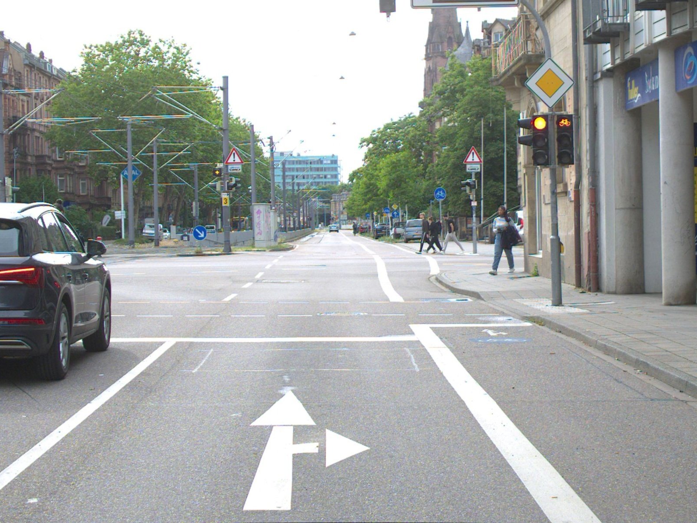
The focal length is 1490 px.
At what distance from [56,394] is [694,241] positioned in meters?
12.3

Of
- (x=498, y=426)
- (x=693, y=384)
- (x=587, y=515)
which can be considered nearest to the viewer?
(x=587, y=515)

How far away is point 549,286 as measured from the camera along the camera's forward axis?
93.6ft

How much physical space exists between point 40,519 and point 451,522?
2092 millimetres

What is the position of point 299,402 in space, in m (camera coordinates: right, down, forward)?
(-0.40, 1.14, 12.21)

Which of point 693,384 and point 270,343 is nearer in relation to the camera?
point 693,384

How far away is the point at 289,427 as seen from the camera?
10.9 m

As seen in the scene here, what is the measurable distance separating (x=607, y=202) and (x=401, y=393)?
14.5 m

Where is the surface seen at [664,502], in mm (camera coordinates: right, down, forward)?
(1691, 1279, 7989)

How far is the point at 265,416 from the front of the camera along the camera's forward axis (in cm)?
1144

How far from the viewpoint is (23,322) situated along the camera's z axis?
42.4 feet

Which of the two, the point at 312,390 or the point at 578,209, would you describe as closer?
the point at 312,390

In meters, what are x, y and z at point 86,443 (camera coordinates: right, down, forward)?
(-1.76, 1.21, 10.02)

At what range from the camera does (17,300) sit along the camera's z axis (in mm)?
12961

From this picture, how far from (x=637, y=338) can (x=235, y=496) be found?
30.4 ft

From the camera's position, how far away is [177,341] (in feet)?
57.5

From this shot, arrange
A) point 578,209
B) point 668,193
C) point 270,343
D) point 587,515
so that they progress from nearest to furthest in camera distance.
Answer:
point 587,515 → point 270,343 → point 668,193 → point 578,209

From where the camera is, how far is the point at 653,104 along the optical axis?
81.2 ft

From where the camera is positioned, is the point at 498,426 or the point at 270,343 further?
the point at 270,343

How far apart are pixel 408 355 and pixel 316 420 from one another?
16.0 feet

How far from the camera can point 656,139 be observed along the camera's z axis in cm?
2610

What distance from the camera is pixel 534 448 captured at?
9.87 meters

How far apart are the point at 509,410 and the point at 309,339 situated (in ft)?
21.4
